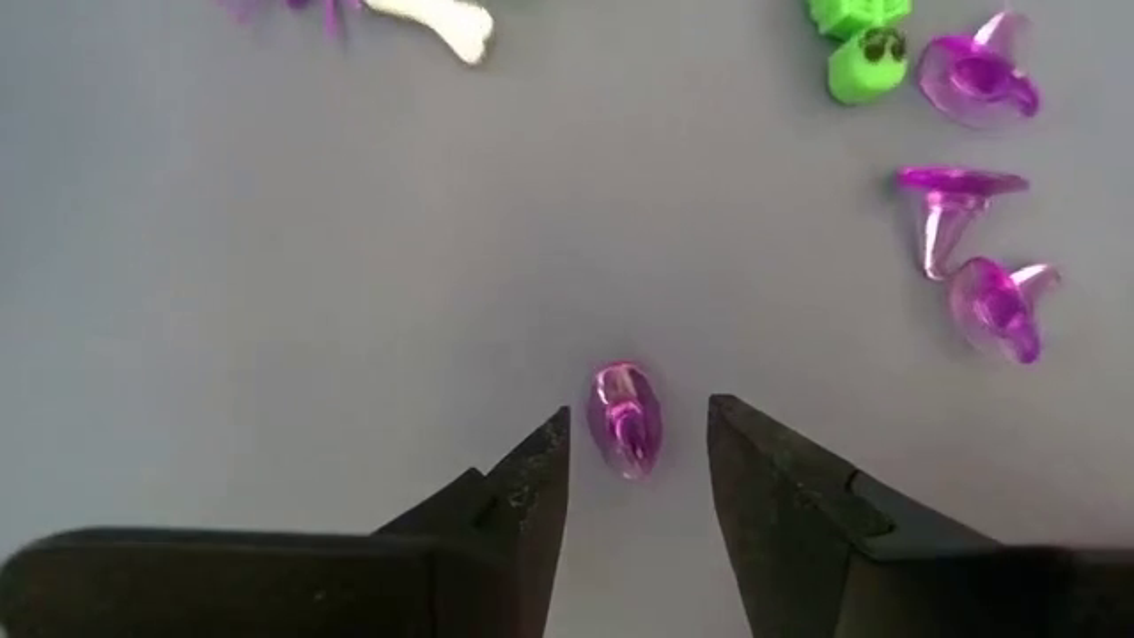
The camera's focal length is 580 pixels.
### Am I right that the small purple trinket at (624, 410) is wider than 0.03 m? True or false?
false

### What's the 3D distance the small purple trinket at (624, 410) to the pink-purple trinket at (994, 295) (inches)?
3.0 in

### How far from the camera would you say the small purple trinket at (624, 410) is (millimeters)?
115 mm

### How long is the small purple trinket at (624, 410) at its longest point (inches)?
0.9 in

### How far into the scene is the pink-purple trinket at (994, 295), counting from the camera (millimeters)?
112 mm

